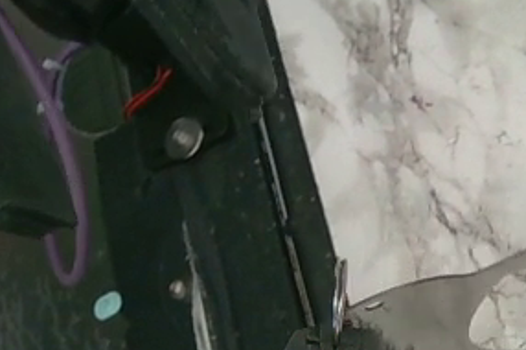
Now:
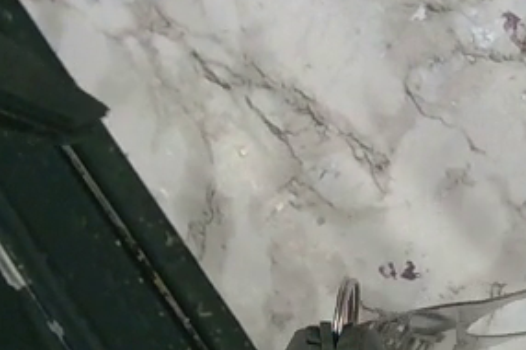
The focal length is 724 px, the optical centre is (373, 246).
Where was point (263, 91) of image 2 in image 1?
[488, 246]
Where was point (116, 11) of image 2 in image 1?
[374, 136]
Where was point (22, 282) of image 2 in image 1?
out of view
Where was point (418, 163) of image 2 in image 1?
out of view
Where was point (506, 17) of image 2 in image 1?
out of view
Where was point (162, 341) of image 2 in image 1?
out of view
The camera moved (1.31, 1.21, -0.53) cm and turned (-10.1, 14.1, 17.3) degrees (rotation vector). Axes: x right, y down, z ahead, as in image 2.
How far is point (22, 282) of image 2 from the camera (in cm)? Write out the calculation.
In image 1: out of view, so can't triangulate
Depth by eye ≈ 41.8 cm
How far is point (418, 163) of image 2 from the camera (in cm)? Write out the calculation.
In image 1: out of view, so can't triangulate
Depth by eye ≈ 37.3 cm
